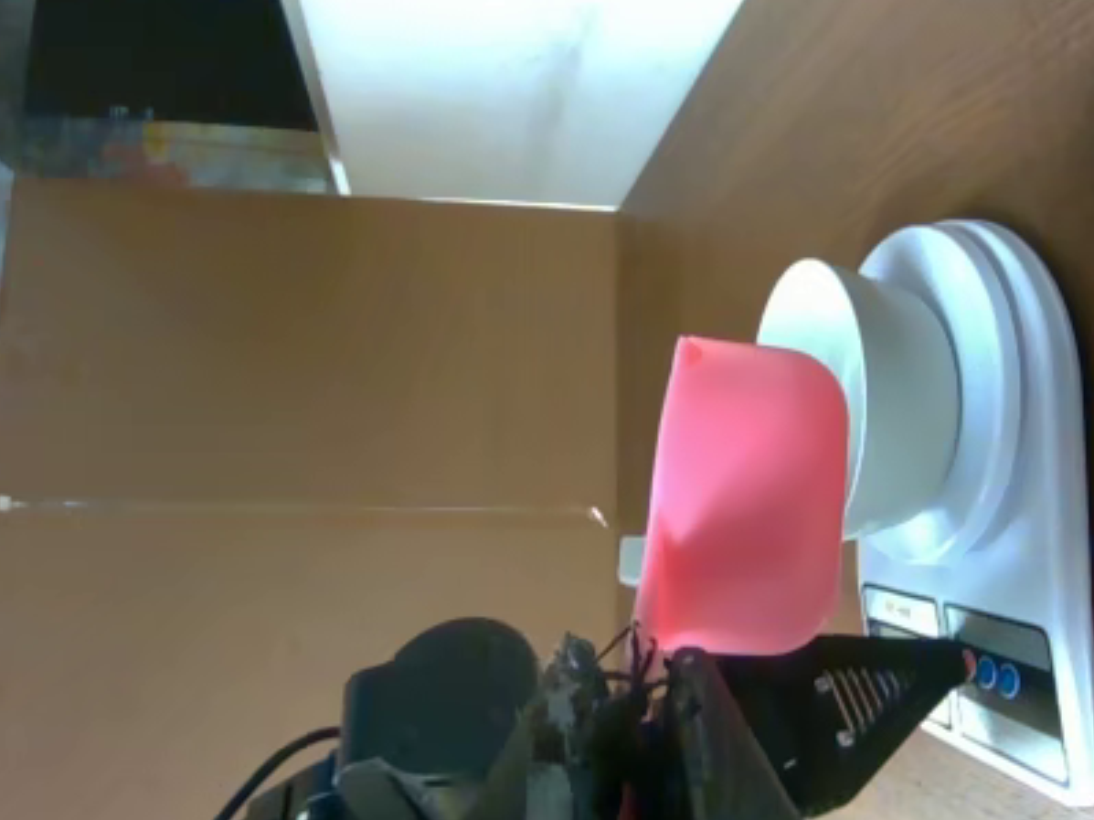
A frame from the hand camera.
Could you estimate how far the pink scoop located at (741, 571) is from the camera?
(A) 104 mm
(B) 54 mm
A
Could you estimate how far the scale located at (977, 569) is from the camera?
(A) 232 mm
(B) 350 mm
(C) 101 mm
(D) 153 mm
B
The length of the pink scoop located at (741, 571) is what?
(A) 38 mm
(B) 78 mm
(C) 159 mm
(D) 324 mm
A
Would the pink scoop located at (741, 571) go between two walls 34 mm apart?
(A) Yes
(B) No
A
